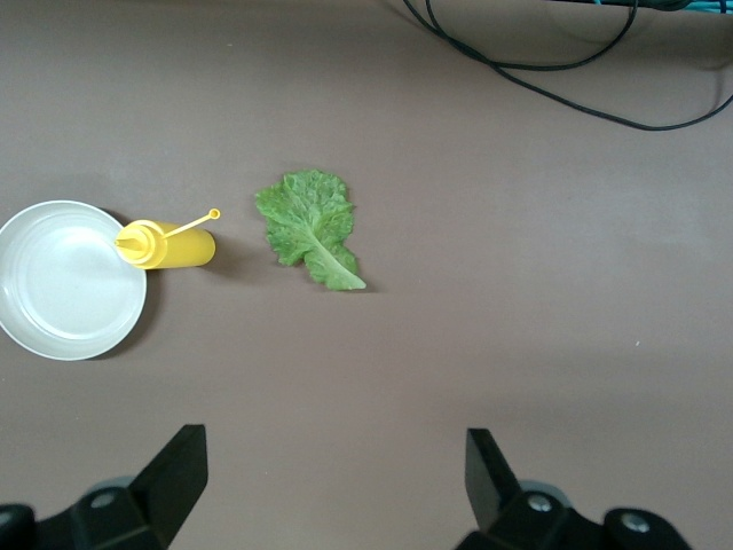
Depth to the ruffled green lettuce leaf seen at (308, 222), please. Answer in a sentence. From the viewpoint of this photo, the ruffled green lettuce leaf seen at (308, 222) is 54.2 cm away.
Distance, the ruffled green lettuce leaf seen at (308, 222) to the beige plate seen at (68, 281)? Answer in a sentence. Measured point to point, the ruffled green lettuce leaf seen at (308, 222) and the beige plate seen at (68, 281) are 31.8 cm apart.
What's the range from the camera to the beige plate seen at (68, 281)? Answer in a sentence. The distance between the lens and the beige plate seen at (68, 281) is 55.9 cm.
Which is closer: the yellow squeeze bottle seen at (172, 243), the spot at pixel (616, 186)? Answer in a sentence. Checking the yellow squeeze bottle seen at (172, 243) against the spot at pixel (616, 186), the one with less depth is the yellow squeeze bottle seen at (172, 243).
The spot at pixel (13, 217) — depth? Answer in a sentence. Seen from the camera, the spot at pixel (13, 217) lies at a depth of 56.2 cm.
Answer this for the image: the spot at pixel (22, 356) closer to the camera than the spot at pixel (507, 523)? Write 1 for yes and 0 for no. 0
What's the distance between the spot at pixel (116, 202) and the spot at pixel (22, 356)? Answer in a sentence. The straight-line distance between the spot at pixel (116, 202) and the spot at pixel (22, 356) is 23.8 cm.
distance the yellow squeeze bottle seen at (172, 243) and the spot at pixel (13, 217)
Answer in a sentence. Between the yellow squeeze bottle seen at (172, 243) and the spot at pixel (13, 217), the distance is 29.2 cm.
